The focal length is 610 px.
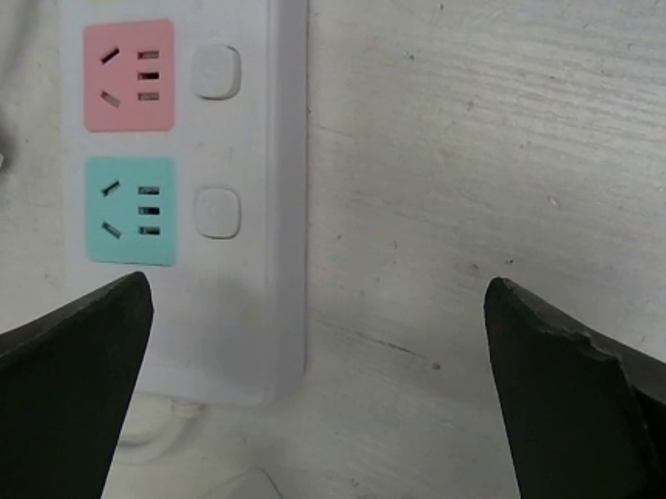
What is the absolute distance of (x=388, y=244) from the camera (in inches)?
7.78

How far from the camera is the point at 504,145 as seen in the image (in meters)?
0.18

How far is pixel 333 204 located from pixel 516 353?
9.5 centimetres

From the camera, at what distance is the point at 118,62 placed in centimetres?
18.8

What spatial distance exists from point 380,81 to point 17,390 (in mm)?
140

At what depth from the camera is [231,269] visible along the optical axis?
0.602ft

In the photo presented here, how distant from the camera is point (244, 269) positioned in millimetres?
182

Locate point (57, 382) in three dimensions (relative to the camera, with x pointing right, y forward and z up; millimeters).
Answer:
(-47, 104, -23)

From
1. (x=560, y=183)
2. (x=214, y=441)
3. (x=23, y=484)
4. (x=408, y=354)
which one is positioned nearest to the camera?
(x=23, y=484)

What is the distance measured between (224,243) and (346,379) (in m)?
0.06

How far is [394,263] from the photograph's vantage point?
19.8 centimetres

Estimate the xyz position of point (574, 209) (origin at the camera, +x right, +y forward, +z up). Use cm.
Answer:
(7.2, 17.8, 1.2)

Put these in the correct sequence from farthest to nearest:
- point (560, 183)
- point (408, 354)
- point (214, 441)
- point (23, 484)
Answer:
point (214, 441) → point (408, 354) → point (560, 183) → point (23, 484)

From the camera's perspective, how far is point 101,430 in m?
0.12

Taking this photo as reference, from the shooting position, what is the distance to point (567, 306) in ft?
0.60

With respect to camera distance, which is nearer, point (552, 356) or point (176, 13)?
point (552, 356)

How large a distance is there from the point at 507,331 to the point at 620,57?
0.306 feet

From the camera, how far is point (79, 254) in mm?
201

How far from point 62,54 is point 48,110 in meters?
0.05

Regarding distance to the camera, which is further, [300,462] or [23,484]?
[300,462]

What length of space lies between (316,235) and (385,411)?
6.3cm

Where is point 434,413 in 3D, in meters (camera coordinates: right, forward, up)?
(0.033, 0.199, -0.053)

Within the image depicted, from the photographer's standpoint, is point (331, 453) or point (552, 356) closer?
point (552, 356)
